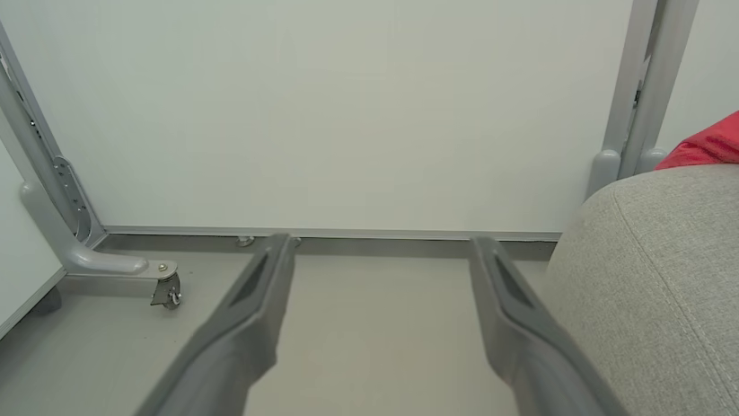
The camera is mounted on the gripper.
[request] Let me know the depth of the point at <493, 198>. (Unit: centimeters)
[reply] Approximately 76.3 cm.
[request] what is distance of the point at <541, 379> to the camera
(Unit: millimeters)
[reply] It's about 70 mm away.
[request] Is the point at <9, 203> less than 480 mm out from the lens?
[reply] no
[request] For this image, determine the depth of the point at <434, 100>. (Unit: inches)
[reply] About 27.3 in from the camera.
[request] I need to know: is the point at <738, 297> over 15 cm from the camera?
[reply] yes
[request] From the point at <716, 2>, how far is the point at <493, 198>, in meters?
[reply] Roughly 0.391 m.
